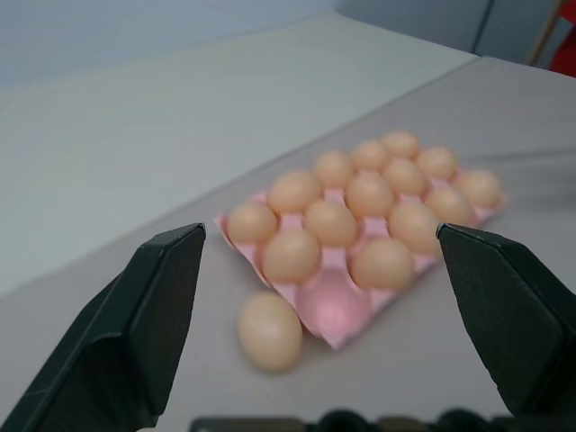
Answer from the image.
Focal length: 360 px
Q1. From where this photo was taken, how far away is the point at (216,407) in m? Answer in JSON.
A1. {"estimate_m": 0.198}

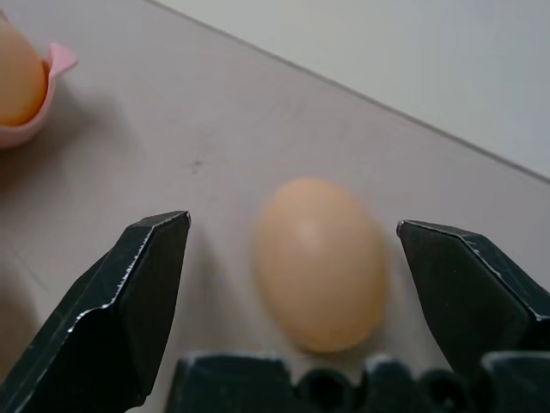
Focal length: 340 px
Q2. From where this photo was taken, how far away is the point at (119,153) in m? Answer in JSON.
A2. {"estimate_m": 0.130}

